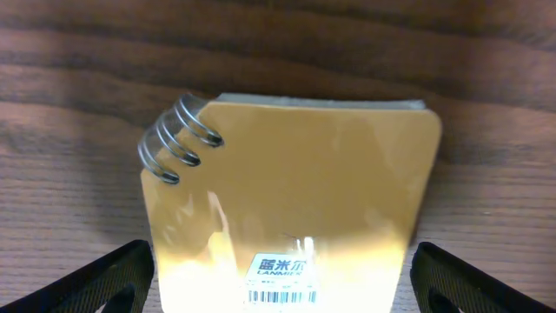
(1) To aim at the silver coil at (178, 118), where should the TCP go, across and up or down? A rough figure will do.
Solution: left by 3 cm; up by 5 cm
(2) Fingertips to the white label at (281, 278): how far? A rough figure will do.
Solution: roughly 1 cm
